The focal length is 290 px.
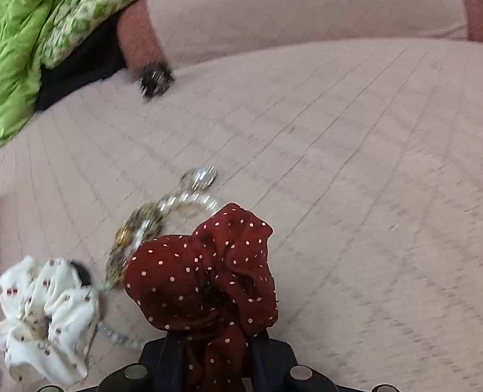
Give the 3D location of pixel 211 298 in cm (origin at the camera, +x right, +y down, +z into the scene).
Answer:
(-1.1, 3.7, 10.0)

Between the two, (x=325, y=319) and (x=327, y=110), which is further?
(x=327, y=110)

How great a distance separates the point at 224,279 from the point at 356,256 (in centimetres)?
9.1

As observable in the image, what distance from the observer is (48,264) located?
151 millimetres

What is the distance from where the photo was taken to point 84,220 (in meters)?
0.239

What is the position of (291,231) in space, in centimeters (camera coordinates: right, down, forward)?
(3.2, 2.2, 18.0)

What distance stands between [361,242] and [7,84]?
2.418ft

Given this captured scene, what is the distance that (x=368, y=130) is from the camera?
0.234 metres

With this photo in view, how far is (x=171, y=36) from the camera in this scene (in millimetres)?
475

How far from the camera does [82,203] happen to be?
25.8cm

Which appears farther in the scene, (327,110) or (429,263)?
(327,110)

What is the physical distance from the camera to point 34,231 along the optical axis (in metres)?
0.251

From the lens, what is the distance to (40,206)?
282 mm

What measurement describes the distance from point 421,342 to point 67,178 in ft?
1.214

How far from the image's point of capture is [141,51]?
49.8 cm

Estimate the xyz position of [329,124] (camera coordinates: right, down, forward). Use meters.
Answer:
(0.080, -0.067, 0.251)

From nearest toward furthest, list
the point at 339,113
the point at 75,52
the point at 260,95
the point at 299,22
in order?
1. the point at 339,113
2. the point at 260,95
3. the point at 299,22
4. the point at 75,52

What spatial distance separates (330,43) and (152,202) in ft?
1.317

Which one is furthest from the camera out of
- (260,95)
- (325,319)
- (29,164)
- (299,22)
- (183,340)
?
(299,22)

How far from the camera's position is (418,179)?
7.26 inches

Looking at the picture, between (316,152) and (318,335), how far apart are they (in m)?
0.145

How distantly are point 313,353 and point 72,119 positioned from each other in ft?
1.710
